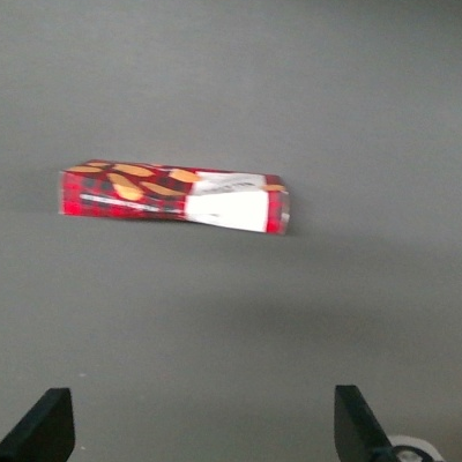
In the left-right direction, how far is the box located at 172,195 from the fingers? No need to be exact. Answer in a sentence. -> The horizontal offset in the image from the tool tip to the box located at 172,195 is 4cm left.
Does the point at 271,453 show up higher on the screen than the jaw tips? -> No.
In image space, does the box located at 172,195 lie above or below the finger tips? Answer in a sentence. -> In the image, the box located at 172,195 is above the finger tips.
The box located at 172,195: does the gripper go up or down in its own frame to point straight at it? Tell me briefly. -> It's up in the gripper's frame.
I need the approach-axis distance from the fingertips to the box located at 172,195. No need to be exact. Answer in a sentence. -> Ignoring sideways offset, the box located at 172,195 is ahead of the fingertips along the approach axis by 28cm.
